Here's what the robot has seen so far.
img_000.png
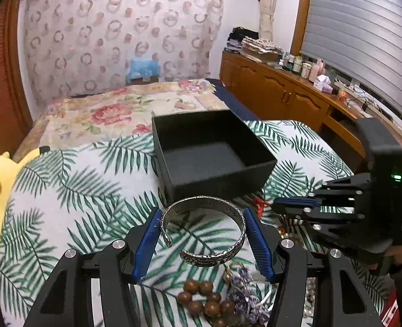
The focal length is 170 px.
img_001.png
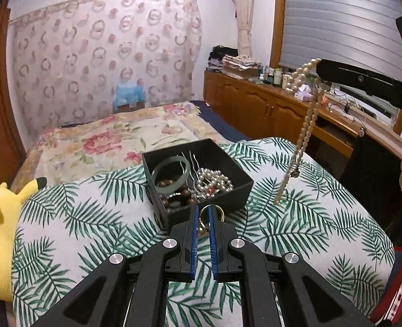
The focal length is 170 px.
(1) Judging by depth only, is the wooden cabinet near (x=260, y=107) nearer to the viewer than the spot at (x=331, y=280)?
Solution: No.
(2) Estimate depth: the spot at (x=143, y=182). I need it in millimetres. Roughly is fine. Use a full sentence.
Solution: From the lens, the spot at (x=143, y=182) is about 297 millimetres away.
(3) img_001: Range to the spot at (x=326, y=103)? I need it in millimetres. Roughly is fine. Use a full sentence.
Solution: Seen from the camera, the spot at (x=326, y=103) lies at a depth of 1109 millimetres.
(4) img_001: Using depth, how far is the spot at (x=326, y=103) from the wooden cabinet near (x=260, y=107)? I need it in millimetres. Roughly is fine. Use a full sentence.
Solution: The straight-line distance between the spot at (x=326, y=103) and the wooden cabinet near (x=260, y=107) is 620 millimetres.
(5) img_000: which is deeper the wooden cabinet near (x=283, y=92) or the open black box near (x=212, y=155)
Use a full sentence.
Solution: Depth comparison of the wooden cabinet near (x=283, y=92) and the open black box near (x=212, y=155): the farther is the wooden cabinet.
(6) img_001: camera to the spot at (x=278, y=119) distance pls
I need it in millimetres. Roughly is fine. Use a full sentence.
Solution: The depth of the spot at (x=278, y=119) is 1319 millimetres.
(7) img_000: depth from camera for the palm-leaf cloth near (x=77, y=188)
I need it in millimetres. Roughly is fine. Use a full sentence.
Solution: Looking through the camera, the palm-leaf cloth near (x=77, y=188) is about 198 millimetres away.
